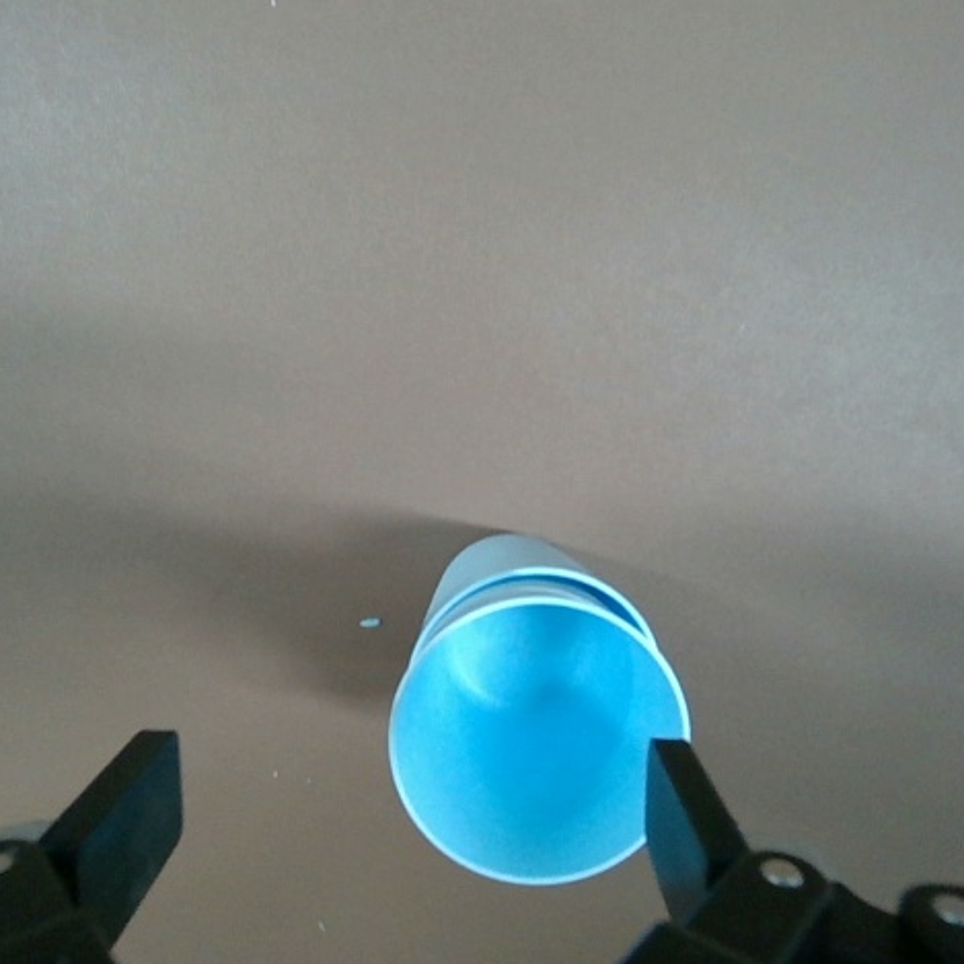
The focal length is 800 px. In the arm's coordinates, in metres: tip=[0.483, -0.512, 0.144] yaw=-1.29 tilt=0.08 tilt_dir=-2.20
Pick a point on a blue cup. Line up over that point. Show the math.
Blue cup: at (537, 691)
Where the gripper would land: (418, 666)
Offset right in the image ~ 0.043 m
Offset up in the image ~ -0.041 m
Image right, in the arm's axes = (cos(yaw), sin(yaw)) = (cos(-1.29), sin(-1.29)) = (0.277, -0.961)
Image up, in the arm's axes = (-sin(yaw), cos(yaw)) = (0.961, 0.277)
Move = offset right * image right + offset up * image up = 0.043 * (0.277, -0.961) + (-0.041) * (0.961, 0.277) = (-0.027, -0.053) m
Goal = tip + move = (0.483, -0.512) + (-0.027, -0.053) = (0.456, -0.565) m
Length of the move = sqrt((-0.027)**2 + (-0.053)**2) = 0.059 m
Lined up before the move (within 0.02 m)? 0.059 >= 0.02, so no
